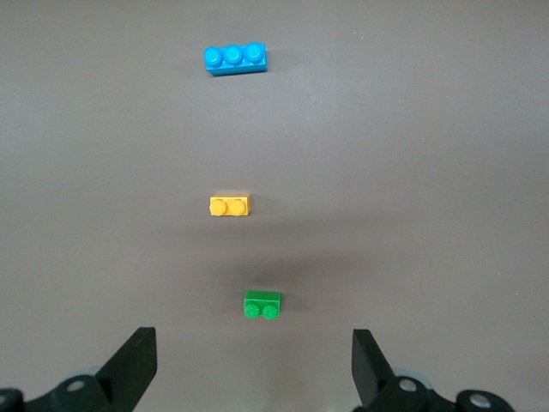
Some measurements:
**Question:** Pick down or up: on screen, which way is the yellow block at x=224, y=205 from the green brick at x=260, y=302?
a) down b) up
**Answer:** b

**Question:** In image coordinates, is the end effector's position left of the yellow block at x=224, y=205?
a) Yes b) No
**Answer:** b

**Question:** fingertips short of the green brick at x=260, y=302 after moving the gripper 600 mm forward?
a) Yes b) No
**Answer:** b

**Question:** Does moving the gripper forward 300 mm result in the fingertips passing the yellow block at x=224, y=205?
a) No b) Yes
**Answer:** a

